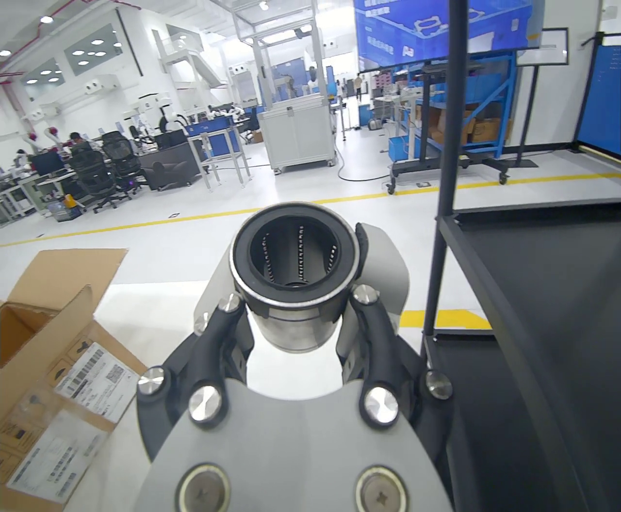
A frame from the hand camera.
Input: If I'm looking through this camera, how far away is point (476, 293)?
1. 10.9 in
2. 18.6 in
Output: 1
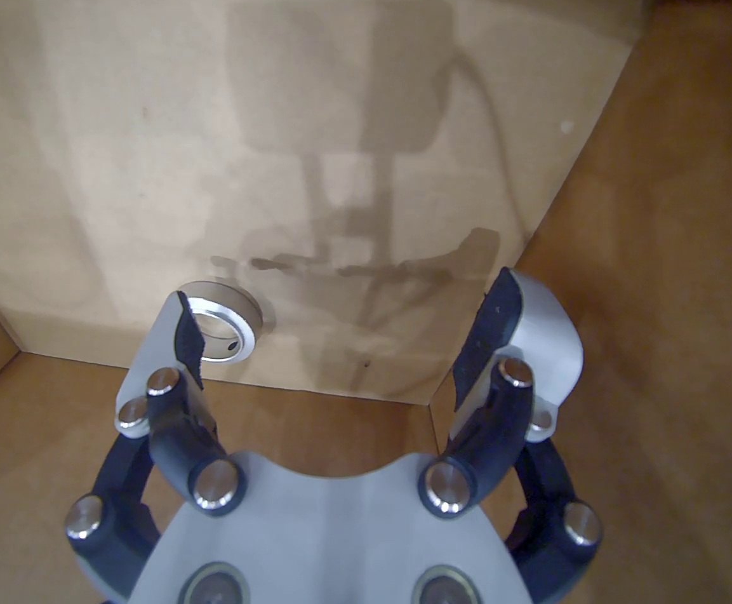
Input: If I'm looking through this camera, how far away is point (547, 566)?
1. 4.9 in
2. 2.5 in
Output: 2
